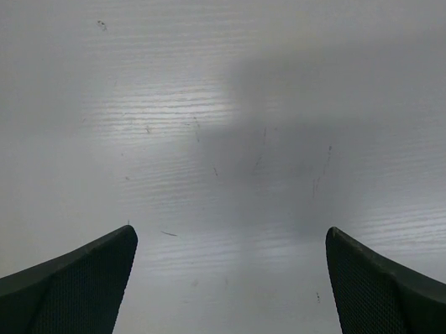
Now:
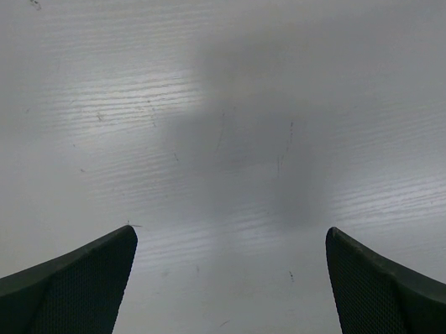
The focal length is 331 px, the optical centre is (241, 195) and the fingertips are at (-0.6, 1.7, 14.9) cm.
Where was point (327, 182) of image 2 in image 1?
[361, 207]
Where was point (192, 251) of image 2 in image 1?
[223, 263]
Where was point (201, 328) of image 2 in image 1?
out of view
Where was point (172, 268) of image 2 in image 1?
[202, 278]
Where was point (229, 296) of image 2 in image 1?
[254, 311]
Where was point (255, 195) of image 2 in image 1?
[289, 213]
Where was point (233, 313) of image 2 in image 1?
[257, 329]
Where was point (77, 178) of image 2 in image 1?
[121, 185]
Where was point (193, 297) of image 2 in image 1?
[219, 309]
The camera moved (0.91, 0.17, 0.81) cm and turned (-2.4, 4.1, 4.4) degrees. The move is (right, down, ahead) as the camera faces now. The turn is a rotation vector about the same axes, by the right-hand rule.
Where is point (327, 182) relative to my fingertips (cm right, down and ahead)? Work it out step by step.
Match in image 1: (361, 207)
Lens distortion: small
With the camera's turn undone = (361, 207) rotated by (2.4, -4.1, -4.4) degrees = (335, 185)
Parallax in x = 335 - 327 = 8 px, too small to triangulate
Depth by eye ≈ 27.4 cm
Right of the camera = (x - centre x) × depth / focal length = (327 - 241) × 27.4 / 331 = 7.1 cm
Down from the camera = (y - centre y) × depth / focal length = (182 - 195) × 27.4 / 331 = -1.1 cm
From the fingertips = (right, down, depth) - fingertips = (7.1, -1.1, 27.4) - (-0.6, 1.7, 14.9) = (7.7, -2.8, 12.5) cm
Between the fingers? no
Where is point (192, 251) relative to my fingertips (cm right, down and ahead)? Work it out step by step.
Match in image 1: (223, 263)
Lens distortion: small
With the camera's turn undone = (223, 263) rotated by (2.4, -4.1, -4.4) degrees = (204, 251)
Parallax in x = 204 - 192 = 12 px
Pixels from centre = 204 - 241 = -37 px
Depth = (focal length × move right - pixels from centre × move ahead) / parallax = (331 × 0.91 - (-37) × 0.81) / 12 = (301.21 - (-29.97)) / 12 = 331.18 / 12 = 27.6 cm
Right of the camera = (x - centre x) × depth / focal length = (192 - 241) × 27.6 / 331 = -4.1 cm
Down from the camera = (y - centre y) × depth / focal length = (251 - 195) × 27.6 / 331 = 4.7 cm
From the fingertips = (right, down, depth) - fingertips = (-4.1, 4.7, 27.6) - (-0.6, 1.7, 14.9) = (-3.5, 3.0, 12.7) cm
Between the fingers? no
